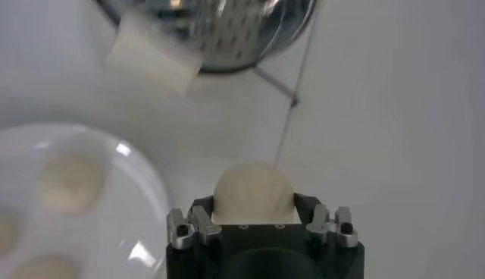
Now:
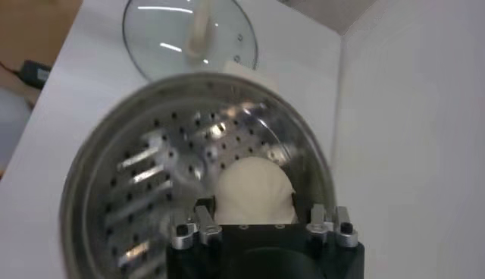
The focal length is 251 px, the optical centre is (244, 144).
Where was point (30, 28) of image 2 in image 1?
out of view
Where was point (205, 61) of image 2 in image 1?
out of view
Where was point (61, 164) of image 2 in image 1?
out of view
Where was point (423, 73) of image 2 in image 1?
out of view
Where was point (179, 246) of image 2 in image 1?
on the gripper
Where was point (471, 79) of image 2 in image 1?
out of view
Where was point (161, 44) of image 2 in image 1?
out of view
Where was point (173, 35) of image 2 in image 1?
out of view
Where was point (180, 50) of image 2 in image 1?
out of view
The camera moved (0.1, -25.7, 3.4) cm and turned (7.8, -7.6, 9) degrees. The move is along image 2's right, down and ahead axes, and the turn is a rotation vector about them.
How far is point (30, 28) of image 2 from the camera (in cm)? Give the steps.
Same point in image 1: out of view, so can't triangulate
Estimated depth: about 113.8 cm
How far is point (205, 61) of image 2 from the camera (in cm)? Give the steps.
Same point in image 1: out of view, so can't triangulate
Estimated depth: about 53.3 cm
